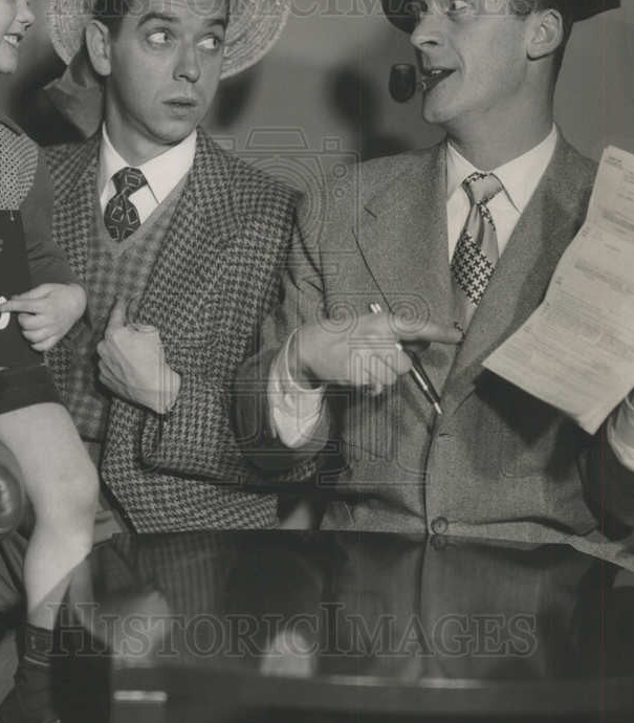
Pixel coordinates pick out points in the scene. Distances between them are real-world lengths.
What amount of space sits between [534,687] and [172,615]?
57cm

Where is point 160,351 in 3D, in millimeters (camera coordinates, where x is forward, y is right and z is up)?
(2160, -264, 17)

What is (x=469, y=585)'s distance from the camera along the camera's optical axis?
211 centimetres

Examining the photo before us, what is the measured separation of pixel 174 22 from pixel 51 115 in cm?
26

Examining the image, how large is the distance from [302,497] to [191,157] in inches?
24.1

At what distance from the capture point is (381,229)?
219cm

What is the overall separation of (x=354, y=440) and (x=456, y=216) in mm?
420

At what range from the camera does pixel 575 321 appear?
2.16 meters

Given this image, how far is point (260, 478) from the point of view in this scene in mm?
2195

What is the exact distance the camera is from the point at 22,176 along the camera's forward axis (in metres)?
2.13

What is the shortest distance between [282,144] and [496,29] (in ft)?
1.34

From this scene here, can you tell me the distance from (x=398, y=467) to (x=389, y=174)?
0.50 m

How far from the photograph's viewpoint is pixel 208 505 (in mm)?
2184

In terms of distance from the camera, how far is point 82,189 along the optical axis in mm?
2176

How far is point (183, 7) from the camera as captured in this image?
84.0 inches

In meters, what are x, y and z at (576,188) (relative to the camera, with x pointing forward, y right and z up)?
(2.18, 0.44, 0.29)

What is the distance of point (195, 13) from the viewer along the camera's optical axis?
214cm

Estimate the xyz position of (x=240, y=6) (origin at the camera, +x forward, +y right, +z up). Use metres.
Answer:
(2.15, -0.13, 0.60)
